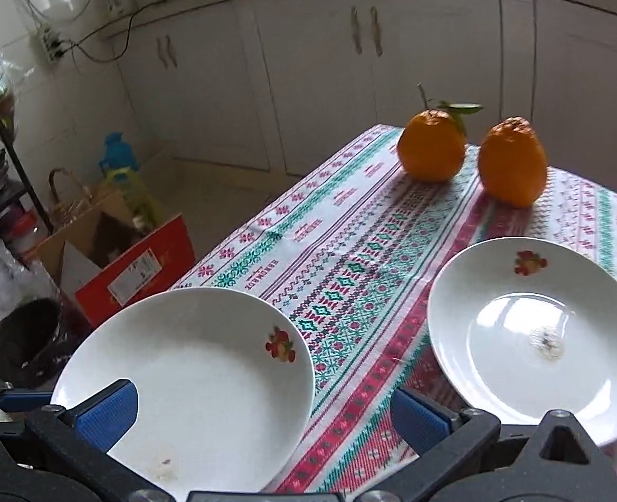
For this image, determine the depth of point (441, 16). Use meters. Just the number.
0.824

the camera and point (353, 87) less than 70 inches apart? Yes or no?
yes

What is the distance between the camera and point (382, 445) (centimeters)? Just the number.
20.9

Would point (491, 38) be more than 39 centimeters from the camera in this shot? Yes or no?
yes

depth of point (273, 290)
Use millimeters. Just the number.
323

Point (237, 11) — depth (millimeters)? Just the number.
1098

